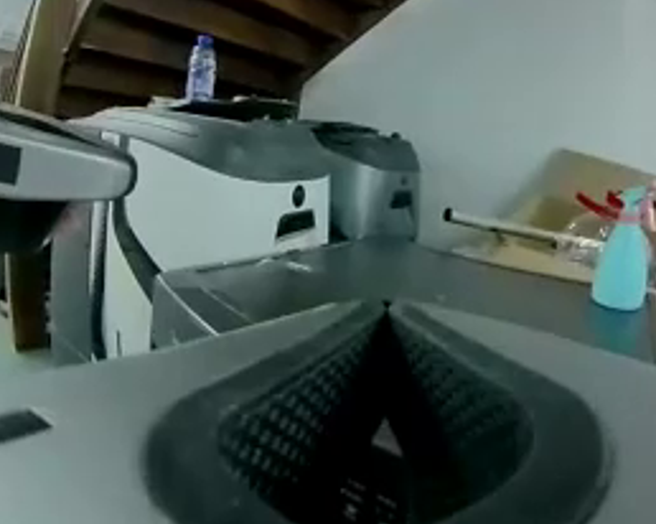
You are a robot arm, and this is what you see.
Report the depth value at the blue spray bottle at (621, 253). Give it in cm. 49.6 centimeters
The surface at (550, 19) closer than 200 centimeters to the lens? Yes
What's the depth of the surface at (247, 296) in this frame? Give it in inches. 20.4 inches
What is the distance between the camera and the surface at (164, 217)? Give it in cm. 77.4 centimeters
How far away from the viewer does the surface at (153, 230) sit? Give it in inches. 31.0 inches
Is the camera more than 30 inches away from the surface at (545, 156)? Yes
